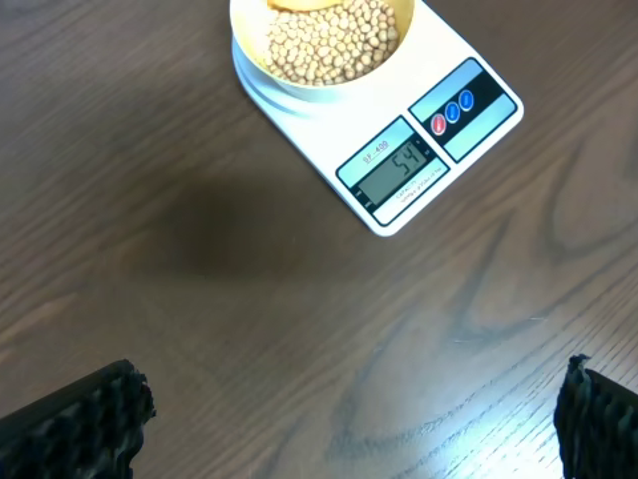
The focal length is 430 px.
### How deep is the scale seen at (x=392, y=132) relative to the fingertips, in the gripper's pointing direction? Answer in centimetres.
25.1

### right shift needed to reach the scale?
Yes.

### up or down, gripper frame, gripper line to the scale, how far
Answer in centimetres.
0.3 up

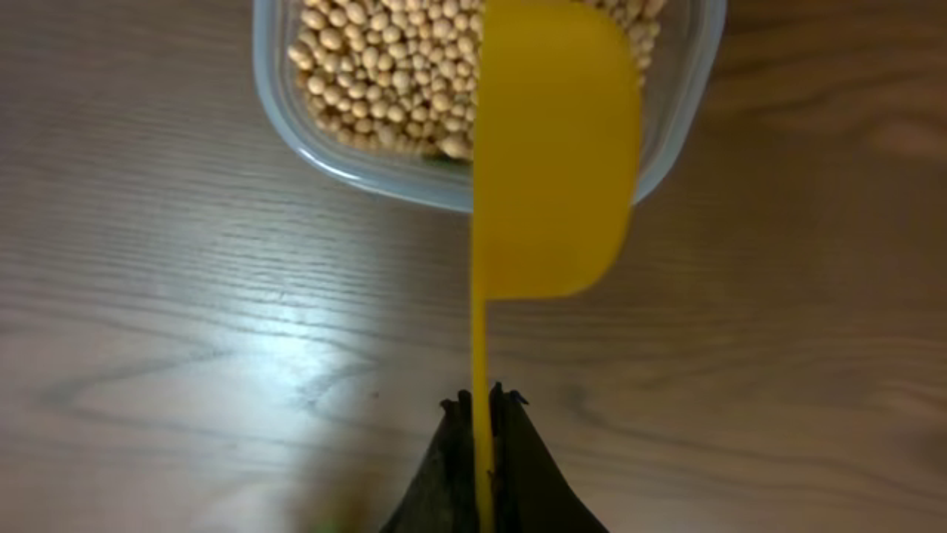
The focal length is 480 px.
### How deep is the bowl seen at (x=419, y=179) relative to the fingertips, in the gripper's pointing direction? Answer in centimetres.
11.0

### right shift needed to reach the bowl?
No.

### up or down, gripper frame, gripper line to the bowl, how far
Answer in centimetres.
2.4 up

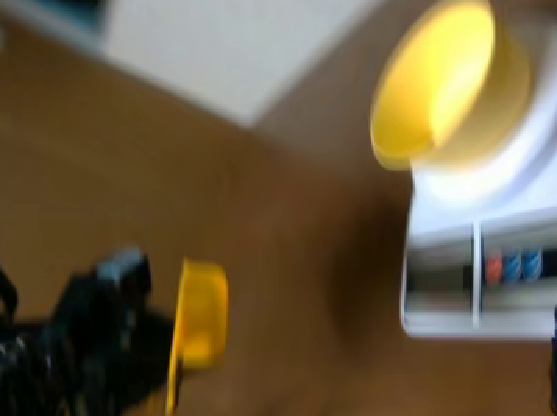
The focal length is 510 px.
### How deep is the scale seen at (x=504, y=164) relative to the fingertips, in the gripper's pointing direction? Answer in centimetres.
21.6

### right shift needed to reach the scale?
Yes.

